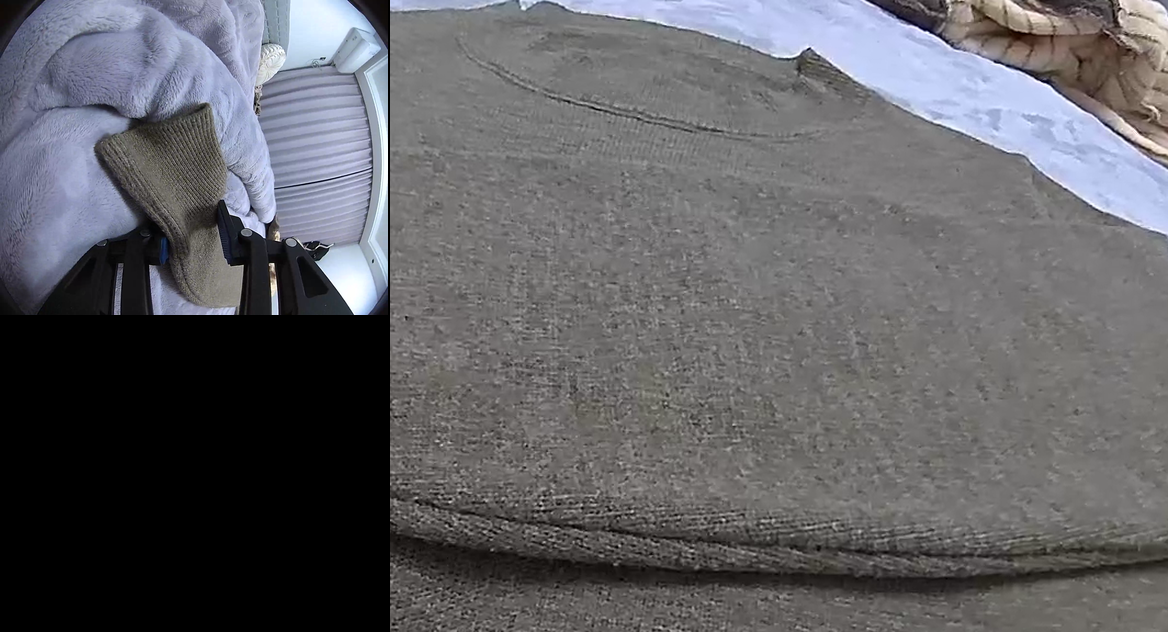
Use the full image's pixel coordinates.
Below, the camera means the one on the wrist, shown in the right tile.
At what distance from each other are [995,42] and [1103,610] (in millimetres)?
473

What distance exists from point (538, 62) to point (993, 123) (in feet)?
0.756

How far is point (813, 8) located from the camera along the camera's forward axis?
463mm

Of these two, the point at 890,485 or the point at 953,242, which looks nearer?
the point at 890,485

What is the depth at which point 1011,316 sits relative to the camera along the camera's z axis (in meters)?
0.193

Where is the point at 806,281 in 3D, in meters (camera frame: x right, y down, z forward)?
(0.007, -0.009, 0.173)

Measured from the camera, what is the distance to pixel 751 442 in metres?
0.126

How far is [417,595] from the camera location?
0.278ft

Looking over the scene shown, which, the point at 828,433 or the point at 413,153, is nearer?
the point at 828,433

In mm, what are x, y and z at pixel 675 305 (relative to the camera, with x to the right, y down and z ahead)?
(-23, -2, 150)

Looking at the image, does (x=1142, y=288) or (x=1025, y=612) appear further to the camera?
(x=1142, y=288)

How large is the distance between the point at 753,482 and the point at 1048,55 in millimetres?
510

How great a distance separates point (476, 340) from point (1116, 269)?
22.4 centimetres

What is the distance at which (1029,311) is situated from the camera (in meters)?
0.198

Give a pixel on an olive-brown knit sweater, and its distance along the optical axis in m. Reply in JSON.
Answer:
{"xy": [573, 305], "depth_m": 0.140}

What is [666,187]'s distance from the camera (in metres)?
0.187

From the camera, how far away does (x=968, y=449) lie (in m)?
0.146

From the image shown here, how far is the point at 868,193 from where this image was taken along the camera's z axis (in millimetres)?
226
